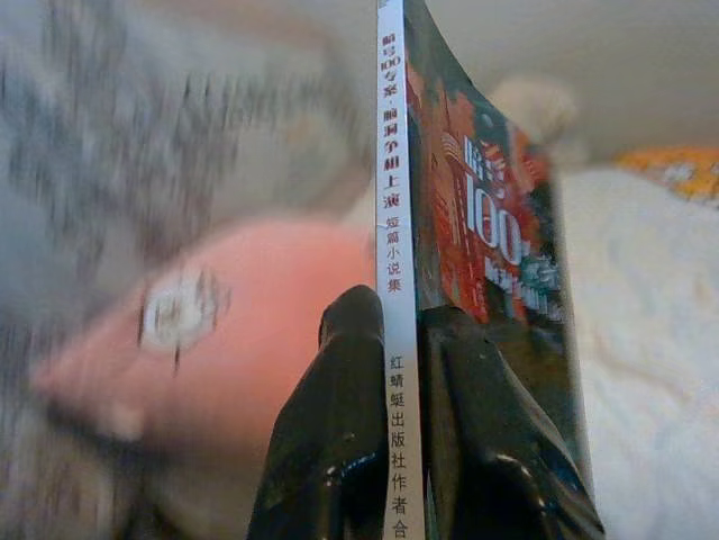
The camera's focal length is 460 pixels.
1. how far the book at 451,280 from the surface at 214,368
I need it in centimetres.
Roughly 25.9 cm.
2. the depth at the surface at 154,381? I need it in centimetres.
Somewhere near 33.6 cm.
3. Identify whichever of the surface at 451,228 and the surface at 351,396 lies farther from the camera.
The surface at 451,228 is further away.
